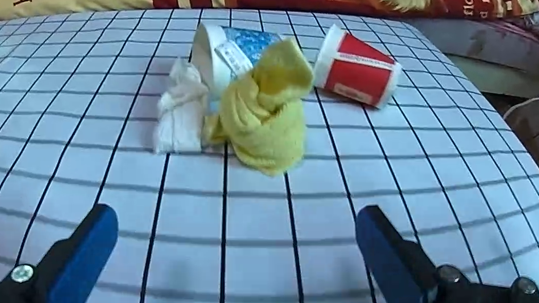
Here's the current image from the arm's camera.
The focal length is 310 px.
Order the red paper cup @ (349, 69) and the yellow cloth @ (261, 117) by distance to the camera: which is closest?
Weighing the red paper cup @ (349, 69) against the yellow cloth @ (261, 117) for camera distance, the nearer is the yellow cloth.

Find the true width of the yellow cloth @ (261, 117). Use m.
To fit around the yellow cloth @ (261, 117), the fingers should spread 0.061 meters.

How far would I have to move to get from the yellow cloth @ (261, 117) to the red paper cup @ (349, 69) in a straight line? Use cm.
From the yellow cloth @ (261, 117) to the red paper cup @ (349, 69) it is 11.9 centimeters.

